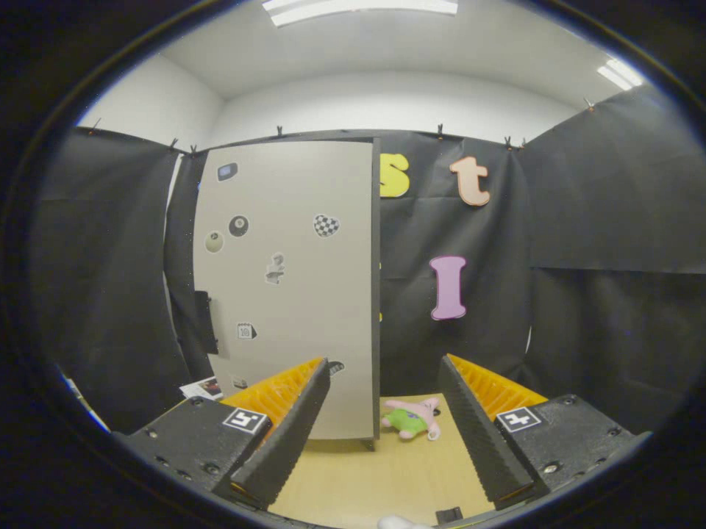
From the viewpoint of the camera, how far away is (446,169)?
0.98m

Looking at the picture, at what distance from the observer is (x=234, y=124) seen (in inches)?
45.37

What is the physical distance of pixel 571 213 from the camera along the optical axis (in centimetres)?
63.4

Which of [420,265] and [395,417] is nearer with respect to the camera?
[395,417]

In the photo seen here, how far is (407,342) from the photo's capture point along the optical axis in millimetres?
968

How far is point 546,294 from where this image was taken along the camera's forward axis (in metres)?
0.80

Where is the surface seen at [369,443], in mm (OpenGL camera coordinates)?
(30, -621, -535)

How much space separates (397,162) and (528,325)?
1.08 metres

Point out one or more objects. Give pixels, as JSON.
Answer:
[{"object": "wooden table", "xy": [371, 478]}, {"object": "black handle", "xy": [204, 322]}, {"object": "shoe cabinet", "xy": [283, 294]}]

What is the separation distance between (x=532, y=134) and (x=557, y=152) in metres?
0.44

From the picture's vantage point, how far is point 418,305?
0.97 m

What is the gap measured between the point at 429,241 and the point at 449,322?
415 millimetres

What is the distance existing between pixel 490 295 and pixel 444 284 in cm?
23.2

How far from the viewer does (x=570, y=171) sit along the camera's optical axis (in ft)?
1.94

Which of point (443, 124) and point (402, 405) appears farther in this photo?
point (443, 124)

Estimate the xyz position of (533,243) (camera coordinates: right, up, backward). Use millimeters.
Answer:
(819, 122, -877)

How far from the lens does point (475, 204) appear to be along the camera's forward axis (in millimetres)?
952
